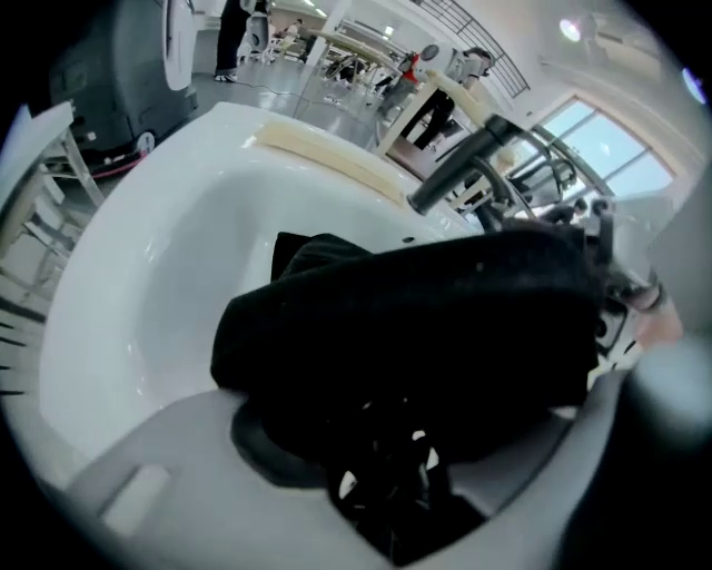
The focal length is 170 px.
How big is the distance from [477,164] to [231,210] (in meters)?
0.304

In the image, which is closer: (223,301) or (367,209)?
(223,301)

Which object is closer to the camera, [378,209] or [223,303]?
[223,303]

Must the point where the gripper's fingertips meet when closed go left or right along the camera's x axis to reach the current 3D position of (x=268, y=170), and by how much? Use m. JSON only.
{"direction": "left", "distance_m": 0.114}

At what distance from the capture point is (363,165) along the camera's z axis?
21.3 centimetres

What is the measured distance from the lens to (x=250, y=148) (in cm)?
14.0

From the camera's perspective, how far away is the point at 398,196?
0.237 m

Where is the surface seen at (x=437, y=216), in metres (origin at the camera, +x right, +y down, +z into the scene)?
(0.140, -0.128, 0.293)

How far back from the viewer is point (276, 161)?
155mm

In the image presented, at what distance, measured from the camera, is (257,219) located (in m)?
0.192

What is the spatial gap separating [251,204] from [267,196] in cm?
2.1

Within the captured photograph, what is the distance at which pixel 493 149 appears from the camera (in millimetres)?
149

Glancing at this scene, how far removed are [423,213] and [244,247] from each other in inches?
10.67

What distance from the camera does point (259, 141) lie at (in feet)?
0.479

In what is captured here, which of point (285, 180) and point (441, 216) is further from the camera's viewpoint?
point (441, 216)

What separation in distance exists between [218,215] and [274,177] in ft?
0.241

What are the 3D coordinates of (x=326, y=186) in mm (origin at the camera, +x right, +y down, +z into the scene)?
(-46, -118, 185)

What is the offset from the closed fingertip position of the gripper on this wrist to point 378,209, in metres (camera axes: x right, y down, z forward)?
(0.012, -0.154, 0.109)

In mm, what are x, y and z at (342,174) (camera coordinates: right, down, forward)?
(-29, -141, 194)

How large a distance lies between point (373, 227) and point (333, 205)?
0.066 metres

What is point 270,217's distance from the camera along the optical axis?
201 millimetres

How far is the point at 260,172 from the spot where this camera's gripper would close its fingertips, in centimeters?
21.7

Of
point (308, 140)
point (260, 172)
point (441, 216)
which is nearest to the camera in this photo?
point (260, 172)

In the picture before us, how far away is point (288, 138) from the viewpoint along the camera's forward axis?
0.162 metres

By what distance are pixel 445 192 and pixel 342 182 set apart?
15.6 centimetres

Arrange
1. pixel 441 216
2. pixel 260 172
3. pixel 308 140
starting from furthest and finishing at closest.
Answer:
pixel 441 216 > pixel 308 140 > pixel 260 172
